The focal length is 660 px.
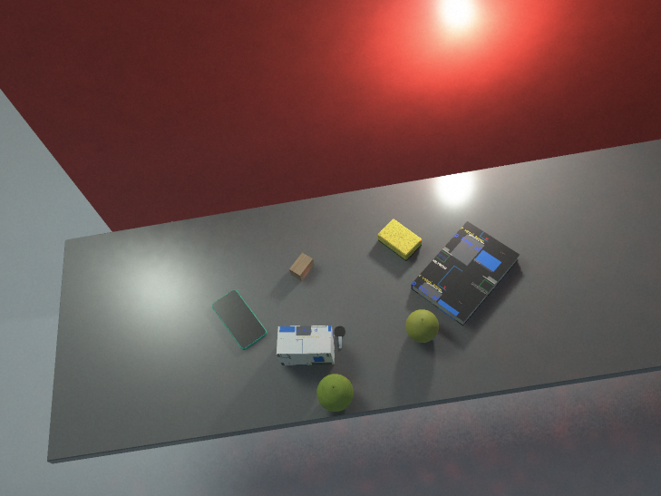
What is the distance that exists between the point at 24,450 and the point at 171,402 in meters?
1.22

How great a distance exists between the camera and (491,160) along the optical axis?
2.00m

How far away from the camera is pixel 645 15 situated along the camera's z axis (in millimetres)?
1570

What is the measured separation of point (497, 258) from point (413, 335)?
275mm

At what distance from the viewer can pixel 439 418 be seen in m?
2.24

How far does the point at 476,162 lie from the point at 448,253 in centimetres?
57.5

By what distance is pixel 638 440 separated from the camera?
2.14m

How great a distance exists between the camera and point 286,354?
1399mm

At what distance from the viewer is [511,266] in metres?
1.51

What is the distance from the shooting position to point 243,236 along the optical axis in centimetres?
163.5

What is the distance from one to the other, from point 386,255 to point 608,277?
1.640 ft

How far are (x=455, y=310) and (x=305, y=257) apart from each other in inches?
14.56

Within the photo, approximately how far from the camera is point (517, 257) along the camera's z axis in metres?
1.50

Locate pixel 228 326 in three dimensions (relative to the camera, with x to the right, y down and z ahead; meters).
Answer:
(-0.237, 0.182, 1.510)

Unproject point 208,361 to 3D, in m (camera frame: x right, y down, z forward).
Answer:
(-0.278, 0.257, 1.483)

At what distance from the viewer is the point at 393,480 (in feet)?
7.07

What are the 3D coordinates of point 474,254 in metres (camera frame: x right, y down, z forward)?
(0.332, 0.015, 1.515)

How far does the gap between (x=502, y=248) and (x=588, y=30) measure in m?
0.57
